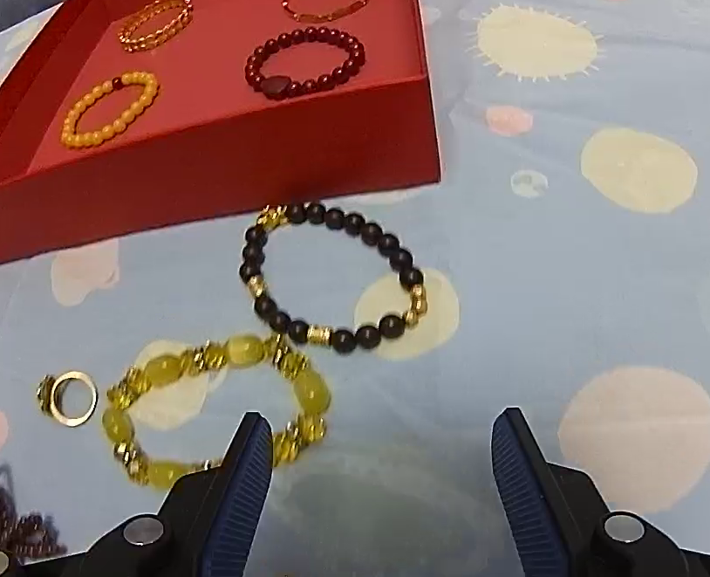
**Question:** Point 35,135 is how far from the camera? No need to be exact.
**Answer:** 29 cm

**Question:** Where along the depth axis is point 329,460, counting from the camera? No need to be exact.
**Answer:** 16 cm

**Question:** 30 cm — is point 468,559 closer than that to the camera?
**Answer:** Yes

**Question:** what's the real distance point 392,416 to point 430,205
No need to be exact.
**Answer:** 8 cm

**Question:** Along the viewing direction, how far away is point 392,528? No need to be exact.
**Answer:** 14 cm

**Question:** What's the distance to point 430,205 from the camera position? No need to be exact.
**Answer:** 20 cm

